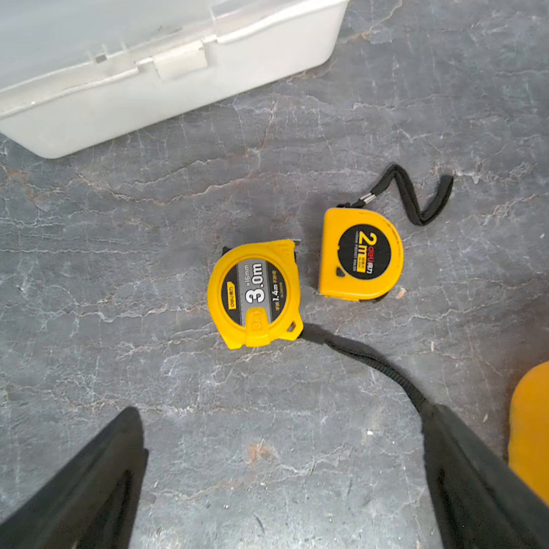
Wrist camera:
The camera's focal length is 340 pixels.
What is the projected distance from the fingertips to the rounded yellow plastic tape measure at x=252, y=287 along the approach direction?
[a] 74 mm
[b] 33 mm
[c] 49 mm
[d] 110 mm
[d] 110 mm
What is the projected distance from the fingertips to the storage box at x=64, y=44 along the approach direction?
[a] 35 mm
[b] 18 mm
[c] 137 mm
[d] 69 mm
[c] 137 mm
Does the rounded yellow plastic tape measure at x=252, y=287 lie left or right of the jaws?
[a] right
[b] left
[b] left
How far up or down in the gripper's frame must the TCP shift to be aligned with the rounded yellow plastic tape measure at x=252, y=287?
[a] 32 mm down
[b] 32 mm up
[a] 32 mm down
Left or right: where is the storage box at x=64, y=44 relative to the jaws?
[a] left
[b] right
[a] left
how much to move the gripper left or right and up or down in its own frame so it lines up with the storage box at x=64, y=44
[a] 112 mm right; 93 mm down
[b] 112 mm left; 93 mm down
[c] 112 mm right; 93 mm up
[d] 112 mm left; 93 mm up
[d] 112 mm left; 93 mm up
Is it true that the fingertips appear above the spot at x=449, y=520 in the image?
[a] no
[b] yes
[b] yes
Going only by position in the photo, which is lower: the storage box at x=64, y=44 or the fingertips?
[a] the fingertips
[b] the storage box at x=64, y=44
[a] the fingertips
